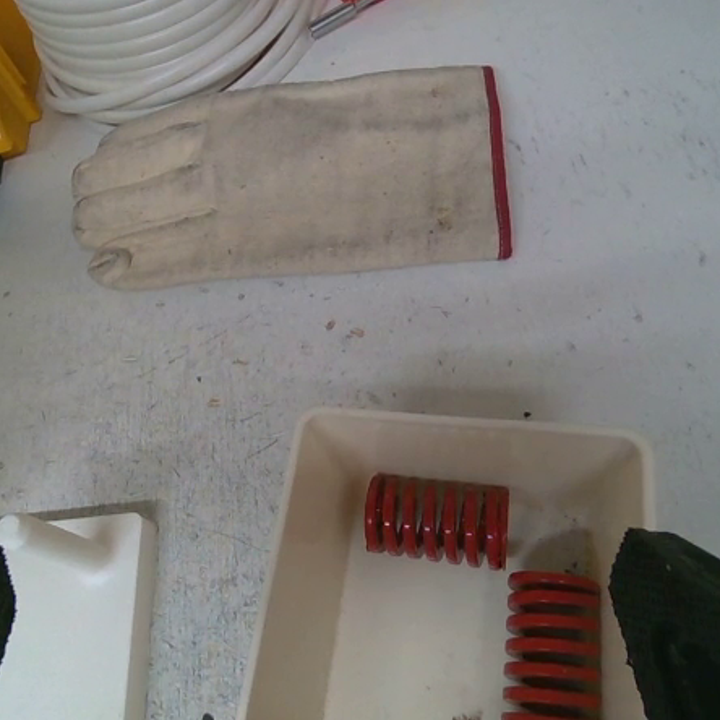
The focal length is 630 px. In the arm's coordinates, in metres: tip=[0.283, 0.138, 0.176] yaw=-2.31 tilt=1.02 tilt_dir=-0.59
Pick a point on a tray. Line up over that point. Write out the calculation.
Tray: pixel (461, 428)
Spot straight below the gripper: (415, 663)
Offset right in the image ≈ 0.027 m
Offset up in the image ≈ 0.062 m
Image right, in the arm's axes = (cos(yaw), sin(yaw)) = (cos(-2.31), sin(-2.31)) = (-0.674, -0.739)
Image up, in the arm's axes = (-sin(yaw), cos(yaw)) = (0.739, -0.674)
Move = offset right × image right + offset up × image up = 0.027 × (-0.674, -0.739) + 0.062 × (0.739, -0.674) = (0.028, -0.062) m
Goal = tip + move = (0.283, 0.138) + (0.028, -0.062) = (0.311, 0.076) m
Length of the move = √(0.028² + (-0.062)²) = 0.068 m
Lined up to begin with (within 0.02 m)? 0.068 ≥ 0.02, so no
